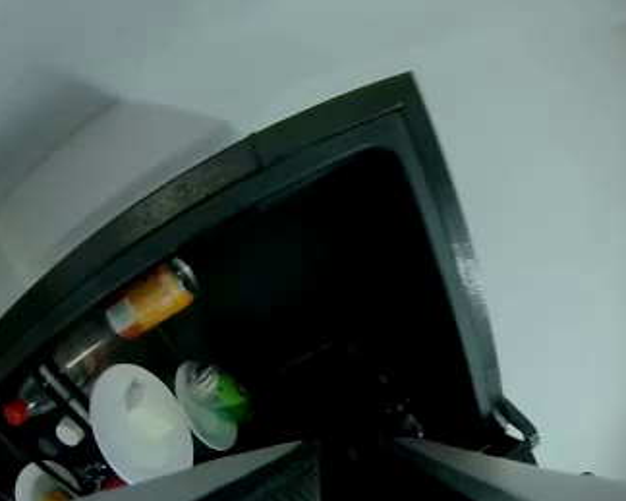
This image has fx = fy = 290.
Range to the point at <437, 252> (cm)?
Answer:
20.2 centimeters
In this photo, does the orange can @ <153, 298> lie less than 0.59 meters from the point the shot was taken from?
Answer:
yes
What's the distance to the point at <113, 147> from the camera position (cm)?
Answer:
48.5 centimeters
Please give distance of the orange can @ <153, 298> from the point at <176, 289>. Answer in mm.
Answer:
32 millimeters
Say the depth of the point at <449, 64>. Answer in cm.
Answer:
58.9 centimeters
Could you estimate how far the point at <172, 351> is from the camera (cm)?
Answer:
48.2 centimeters
